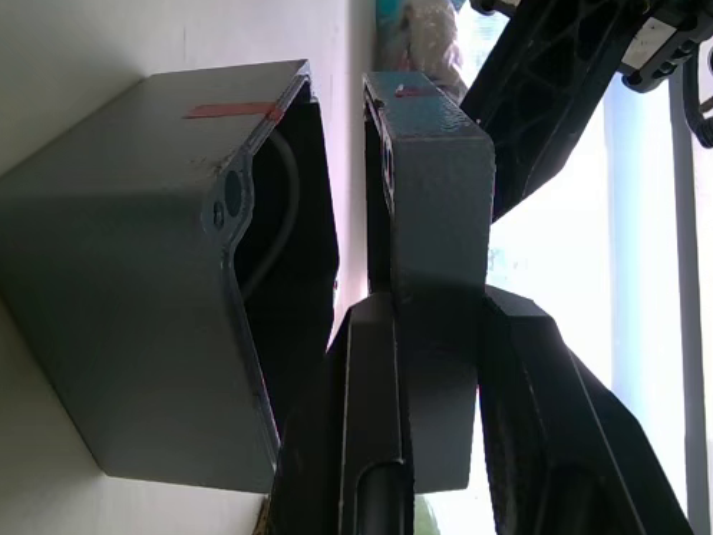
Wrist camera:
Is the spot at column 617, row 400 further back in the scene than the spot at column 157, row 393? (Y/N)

N

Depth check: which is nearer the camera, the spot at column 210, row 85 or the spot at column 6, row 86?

The spot at column 6, row 86

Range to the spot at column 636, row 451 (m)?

0.065 metres

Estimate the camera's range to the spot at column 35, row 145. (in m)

0.097 metres

